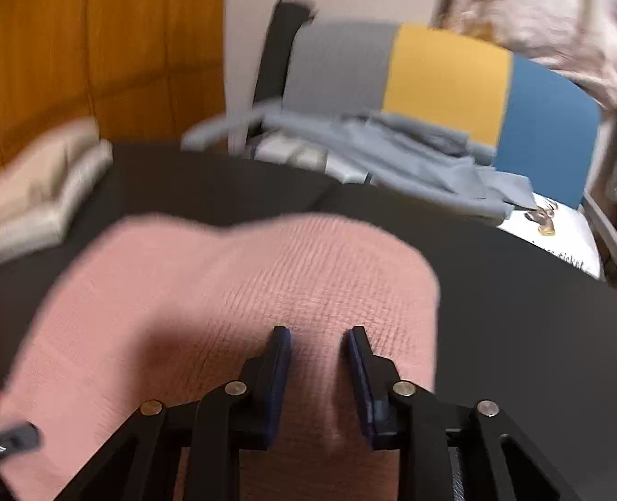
<question>From this vantage point, how far off is the grey garment @ column 408, row 156? Tell me briefly.</question>
<answer>Approximately 66.9 cm.</answer>
<question>Please report the distance between the lens and the tabletop @ column 545, row 315. Tell me briefly.</question>
<answer>Around 22.9 cm.</answer>
<question>Between the spot at column 267, row 424 and the spot at column 491, row 358, how much farther out is the latter? Answer in a sentence.</question>
<answer>That's about 13.1 cm.</answer>
<question>Looking at this photo, what's the depth of the spot at column 451, row 222? Answer in a sentence.</question>
<answer>It's about 35.9 cm away.</answer>
<question>Please tell me the depth of the spot at column 347, row 279 as seen from the camera. Tell me briefly.</question>
<answer>Close to 15.0 cm.</answer>
<question>Distance from camera to the spot at column 198, row 68: does it exceed 71 cm?</question>
<answer>yes</answer>
<question>Find the depth of the spot at column 309, row 290. Tell me briefly.</question>
<answer>Depth: 14.3 cm.</answer>
